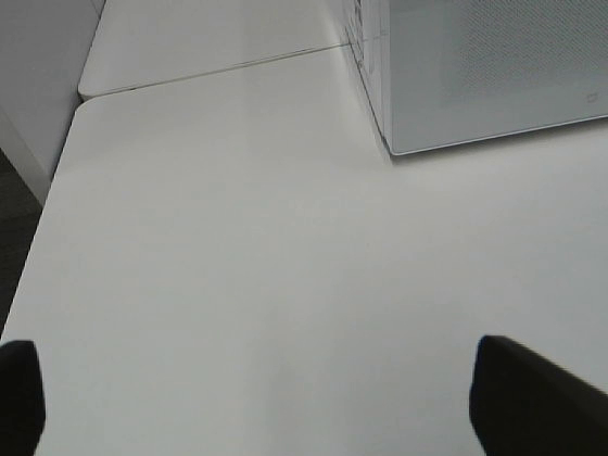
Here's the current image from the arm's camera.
Across and up/down, how far is the microwave at (489,76) from where the TCP is pointing? Measure in centimetres. Round it. Tell me briefly.
Answer: Shift 20 cm to the right and 4 cm up.
What is the forward (approach-axis) distance from the jaw tips to the microwave at (489,76)? Measure in centimetres. Round it. Tell me briefly.
Answer: I'd say 38 cm.
